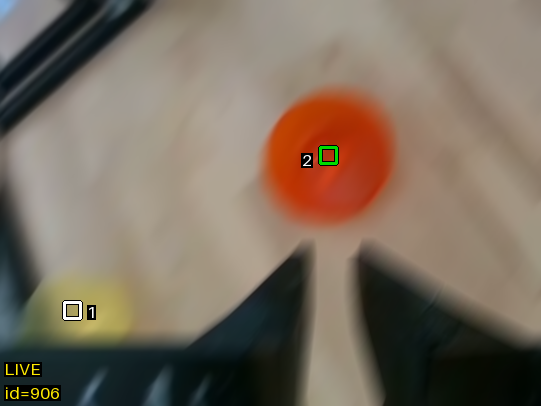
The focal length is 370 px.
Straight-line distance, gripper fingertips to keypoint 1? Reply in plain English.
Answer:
About 0.432 m.
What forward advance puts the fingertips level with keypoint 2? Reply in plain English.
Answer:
0.273 m along the approach axis.
